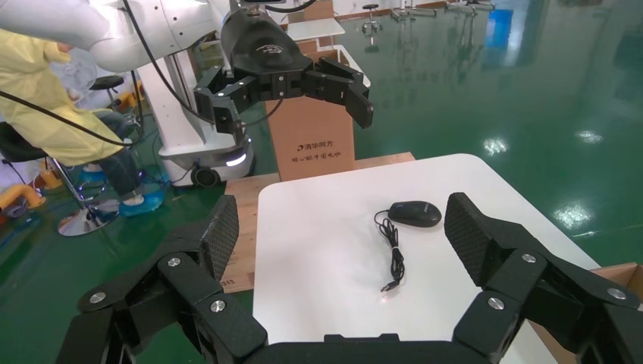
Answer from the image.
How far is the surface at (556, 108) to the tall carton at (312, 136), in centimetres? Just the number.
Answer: 226.7
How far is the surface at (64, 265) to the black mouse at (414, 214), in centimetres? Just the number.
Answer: 225.0
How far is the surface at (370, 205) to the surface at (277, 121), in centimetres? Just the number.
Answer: 95.1
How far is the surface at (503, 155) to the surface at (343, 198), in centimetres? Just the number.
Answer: 189.7
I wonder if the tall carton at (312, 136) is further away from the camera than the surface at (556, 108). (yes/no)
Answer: no
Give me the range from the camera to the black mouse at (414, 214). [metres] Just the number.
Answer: 0.682
